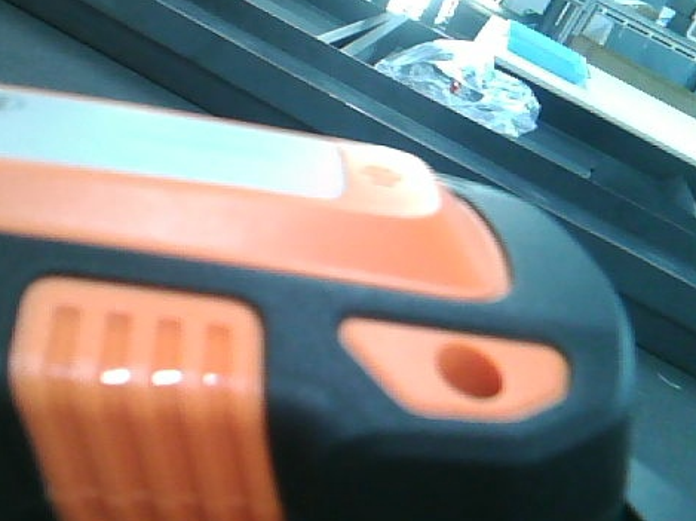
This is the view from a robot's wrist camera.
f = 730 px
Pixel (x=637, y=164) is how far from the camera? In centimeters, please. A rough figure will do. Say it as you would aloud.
One hundred seventy-one centimetres.
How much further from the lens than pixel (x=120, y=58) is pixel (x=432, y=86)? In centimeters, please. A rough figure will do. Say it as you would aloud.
Sixty-seven centimetres.
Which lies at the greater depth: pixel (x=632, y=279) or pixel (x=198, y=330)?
Pixel (x=632, y=279).
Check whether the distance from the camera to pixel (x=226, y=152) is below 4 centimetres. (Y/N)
N.
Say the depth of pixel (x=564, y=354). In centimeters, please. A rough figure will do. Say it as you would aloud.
Six centimetres.
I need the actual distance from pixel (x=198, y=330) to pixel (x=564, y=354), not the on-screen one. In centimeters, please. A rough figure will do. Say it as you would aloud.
Three centimetres.
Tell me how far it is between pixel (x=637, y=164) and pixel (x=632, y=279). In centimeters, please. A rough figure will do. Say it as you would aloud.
One hundred eleven centimetres.
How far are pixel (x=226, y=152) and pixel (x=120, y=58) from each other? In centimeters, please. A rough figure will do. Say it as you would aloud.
Seventy-two centimetres.
